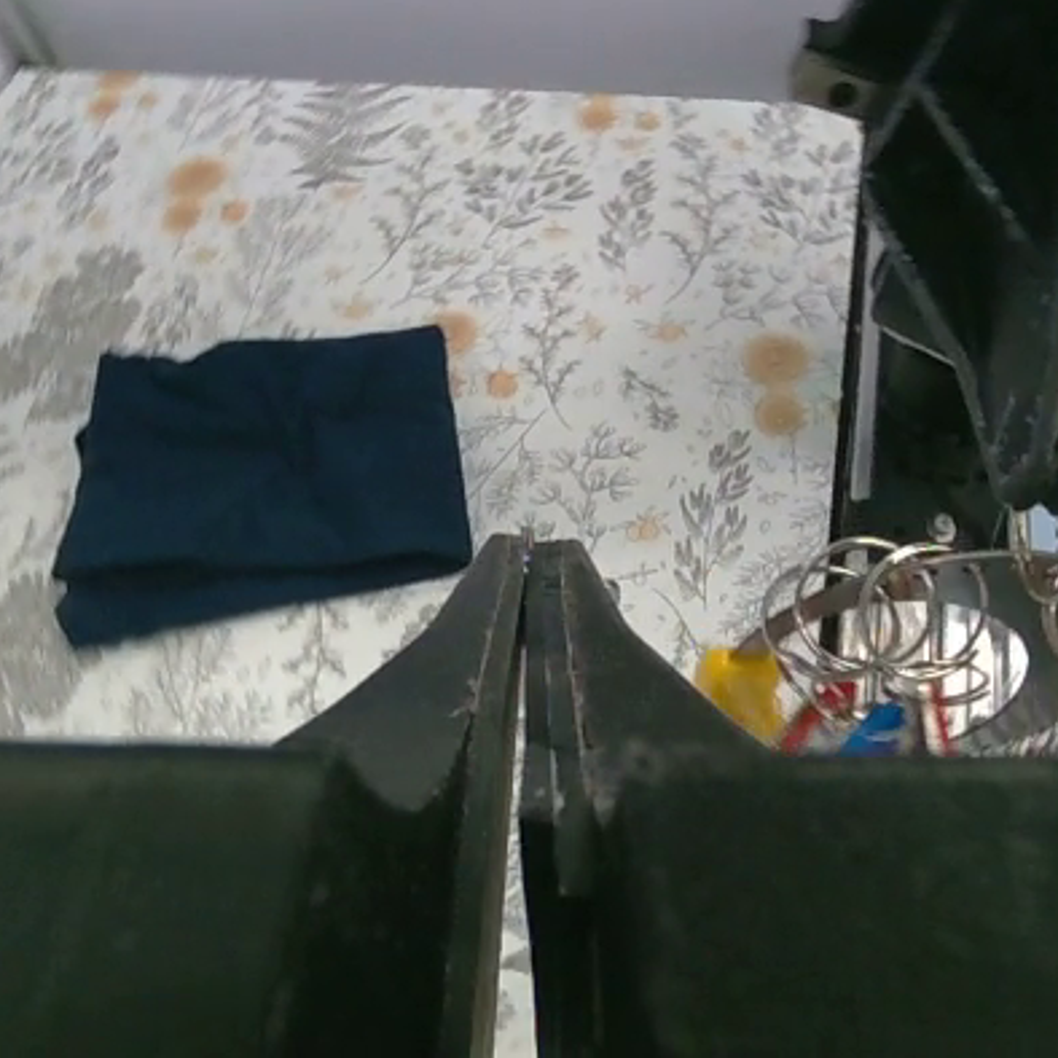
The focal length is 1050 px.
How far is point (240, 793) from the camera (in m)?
0.032
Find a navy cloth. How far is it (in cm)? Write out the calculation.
Location: (256, 473)
Opposite edges: (75, 503), (456, 453)
Apparent size = sqrt((456 - 75)**2 + (503 - 453)**2) = 384 px
True size ~ 21.2 cm
Depth = focal length * true size / apparent size = 1050 * 21.2 / 384 = 58.0 cm
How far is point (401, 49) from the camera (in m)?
0.853
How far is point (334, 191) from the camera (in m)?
0.754
